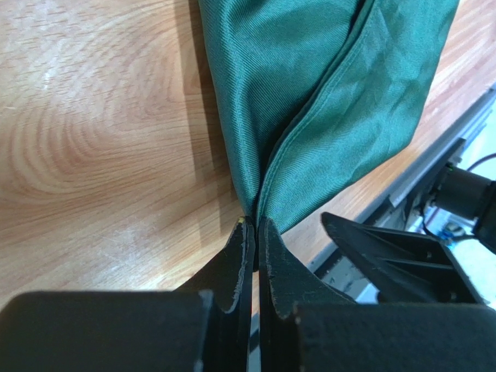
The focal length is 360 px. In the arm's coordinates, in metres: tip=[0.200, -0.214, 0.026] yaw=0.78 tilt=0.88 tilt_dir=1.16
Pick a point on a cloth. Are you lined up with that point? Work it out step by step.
Cloth: at (325, 46)
Spot straight below the gripper: (218, 202)
Offset right in the image ≈ 0.069 m
Offset up in the image ≈ 0.058 m
Image right, in the arm's axes = (cos(yaw), sin(yaw)) = (cos(0.78), sin(0.78)) = (0.711, 0.703)
Image up, in the arm's axes = (-sin(yaw), cos(yaw)) = (-0.703, 0.711)
Move = offset right × image right + offset up × image up = 0.069 × (0.711, 0.703) + 0.058 × (-0.703, 0.711) = (0.008, 0.090) m
Target = tip + move = (0.200, -0.214) + (0.008, 0.090) = (0.208, -0.124) m
Length of the move = √(0.008² + 0.090²) = 0.090 m
Lined up (within 0.02 m)? 0.090 ≥ 0.02, so no
